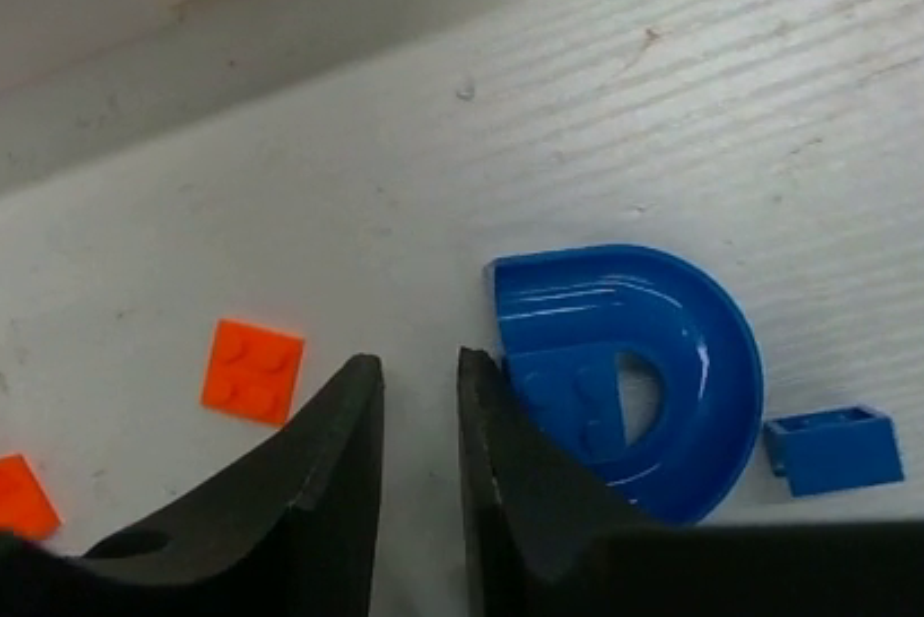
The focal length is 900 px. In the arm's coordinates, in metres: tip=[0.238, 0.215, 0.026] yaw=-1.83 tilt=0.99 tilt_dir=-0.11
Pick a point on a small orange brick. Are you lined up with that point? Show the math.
Small orange brick: at (254, 365)
Where the gripper would land if lowered vertically: (429, 371)
Error right in the picture ≈ -0.033 m
Error up in the picture ≈ 0.002 m
Picture right, in the arm's axes = (cos(yaw), sin(yaw)) = (cos(-1.83), sin(-1.83)) = (-0.256, -0.967)
Picture up, in the arm's axes = (-sin(yaw), cos(yaw)) = (0.967, -0.256)
Move = error right * picture right + error up * picture up = -0.033 * (-0.256, -0.967) + 0.002 * (0.967, -0.256) = (0.010, 0.031) m
New position = tip + move = (0.238, 0.215) + (0.010, 0.031) = (0.248, 0.246) m
Distance to move = sqrt(0.010^2 + 0.031^2) = 0.033 m
Lined up (within 0.02 m)? 0.033 >= 0.02, so no
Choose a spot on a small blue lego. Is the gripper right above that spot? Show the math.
Small blue lego: at (837, 448)
Where the gripper would land if lowered vertically: (429, 371)
Error right in the picture ≈ 0.063 m
Error up in the picture ≈ -0.011 m
Picture right, in the arm's axes = (cos(yaw), sin(yaw)) = (cos(-1.83), sin(-1.83)) = (-0.256, -0.967)
Picture up, in the arm's axes = (-sin(yaw), cos(yaw)) = (0.967, -0.256)
Move = error right * picture right + error up * picture up = 0.063 * (-0.256, -0.967) + (-0.011) * (0.967, -0.256) = (-0.027, -0.058) m
New position = tip + move = (0.238, 0.215) + (-0.027, -0.058) = (0.211, 0.157) m
Distance to move = sqrt((-0.027)^2 + (-0.058)^2) = 0.064 m
Lined up (within 0.02 m)? 0.064 >= 0.02, so no
